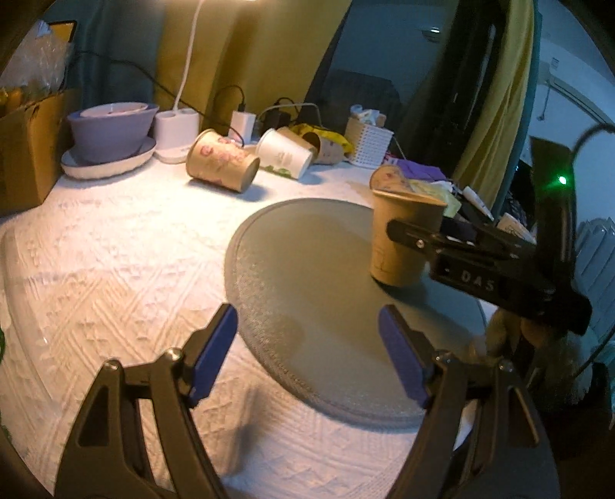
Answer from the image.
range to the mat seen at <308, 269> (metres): 0.22
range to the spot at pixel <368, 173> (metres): 0.55
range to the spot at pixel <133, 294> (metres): 0.14
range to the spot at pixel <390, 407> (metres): 0.13
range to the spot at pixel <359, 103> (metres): 0.65
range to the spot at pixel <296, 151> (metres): 0.36
